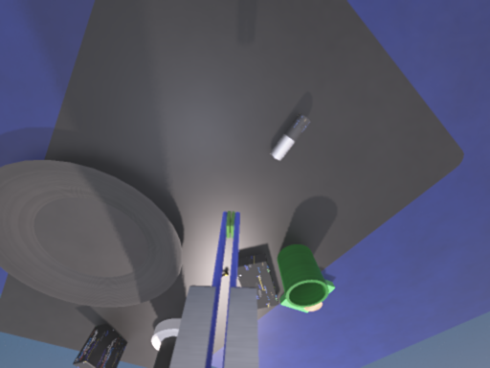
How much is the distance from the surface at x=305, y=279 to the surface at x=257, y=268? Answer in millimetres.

about 74 millimetres

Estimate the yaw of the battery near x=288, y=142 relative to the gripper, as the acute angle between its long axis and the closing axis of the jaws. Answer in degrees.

about 58°

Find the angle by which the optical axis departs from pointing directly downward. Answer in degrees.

about 27°

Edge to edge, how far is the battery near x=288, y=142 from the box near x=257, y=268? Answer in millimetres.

about 149 millimetres

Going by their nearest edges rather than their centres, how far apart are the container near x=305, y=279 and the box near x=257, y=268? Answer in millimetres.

about 15 millimetres

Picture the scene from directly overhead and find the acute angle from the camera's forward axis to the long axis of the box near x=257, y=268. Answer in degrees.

about 10°

